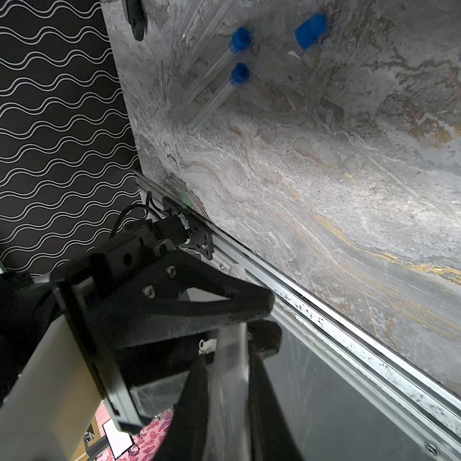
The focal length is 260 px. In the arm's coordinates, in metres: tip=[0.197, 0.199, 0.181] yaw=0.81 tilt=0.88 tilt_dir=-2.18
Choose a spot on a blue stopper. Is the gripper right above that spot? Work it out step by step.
Blue stopper: pixel (309, 31)
Going straight down, the gripper lands at: (421, 210)
Offset right in the picture: about -0.113 m
Offset up in the picture: about 0.104 m
Picture right, in the arm's axes = (cos(yaw), sin(yaw)) = (cos(0.81), sin(0.81)) = (0.689, 0.724)
Picture up, in the arm's axes = (-sin(yaw), cos(yaw)) = (-0.724, 0.689)
Move = offset right * picture right + offset up * picture up = -0.113 * (0.689, 0.724) + 0.104 * (-0.724, 0.689) = (-0.153, -0.010) m
Target = tip + move = (0.197, 0.199) + (-0.153, -0.010) = (0.044, 0.189) m
Distance to move = sqrt((-0.153)^2 + (-0.010)^2) = 0.153 m
Lined up (within 0.02 m)? 0.153 >= 0.02, so no
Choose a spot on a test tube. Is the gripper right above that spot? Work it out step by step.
Test tube: pixel (240, 74)
Going straight down, the gripper lands at: (421, 210)
Offset right in the picture: about -0.198 m
Offset up in the picture: about 0.071 m
Picture right, in the arm's axes = (cos(yaw), sin(yaw)) = (cos(0.81), sin(0.81)) = (0.689, 0.724)
Picture up, in the arm's axes = (-sin(yaw), cos(yaw)) = (-0.724, 0.689)
Move = offset right * picture right + offset up * picture up = -0.198 * (0.689, 0.724) + 0.071 * (-0.724, 0.689) = (-0.188, -0.094) m
Target = tip + move = (0.197, 0.199) + (-0.188, -0.094) = (0.009, 0.105) m
Distance to move = sqrt((-0.188)^2 + (-0.094)^2) = 0.210 m
Lined up (within 0.02 m)? 0.210 >= 0.02, so no
